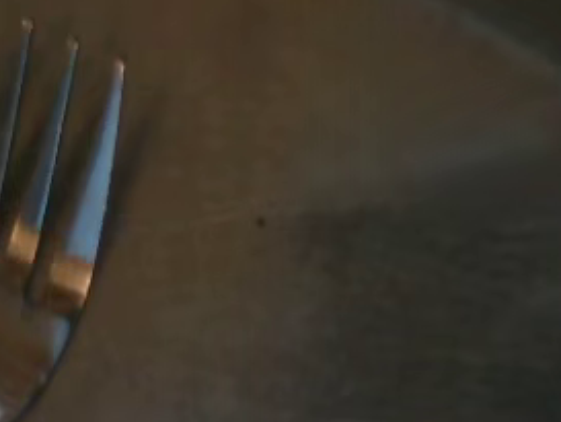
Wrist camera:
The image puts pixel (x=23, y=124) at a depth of 20.2 cm.
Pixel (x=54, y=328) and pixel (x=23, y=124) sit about 3.2 cm from each other.
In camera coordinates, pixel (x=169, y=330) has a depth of 19.8 cm.
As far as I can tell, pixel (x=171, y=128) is 20.2 cm from the camera.
